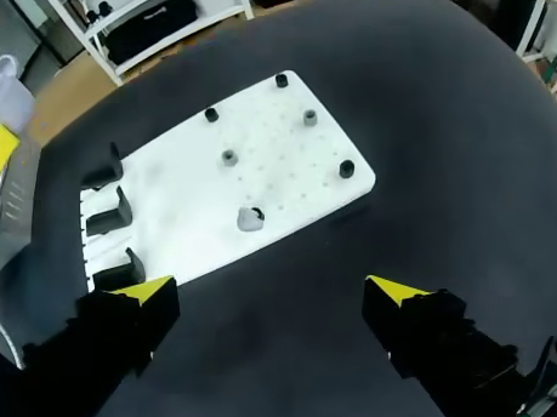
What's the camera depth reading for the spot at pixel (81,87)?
The spot at pixel (81,87) sits about 1774 millimetres away.
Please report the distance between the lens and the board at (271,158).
Its depth is about 218 millimetres.
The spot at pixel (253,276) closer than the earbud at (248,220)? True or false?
False
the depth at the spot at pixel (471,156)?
Roughly 188 millimetres.
